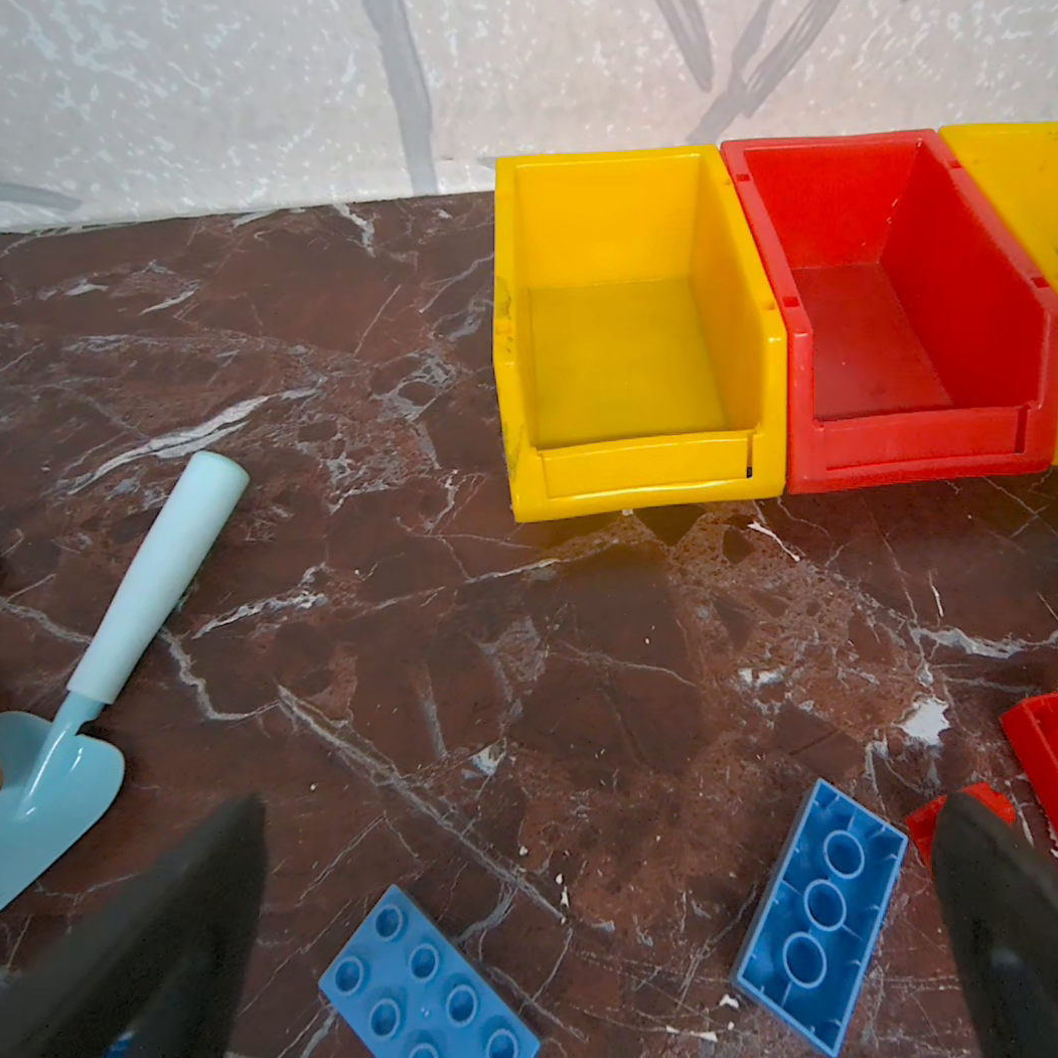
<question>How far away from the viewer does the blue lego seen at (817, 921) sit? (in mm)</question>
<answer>About 217 millimetres.</answer>
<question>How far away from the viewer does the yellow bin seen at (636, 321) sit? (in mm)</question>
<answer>About 394 millimetres.</answer>
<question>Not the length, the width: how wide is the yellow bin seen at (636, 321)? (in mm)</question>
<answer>About 119 millimetres.</answer>
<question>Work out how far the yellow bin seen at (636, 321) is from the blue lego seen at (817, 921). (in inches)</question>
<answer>About 11.0 inches.</answer>
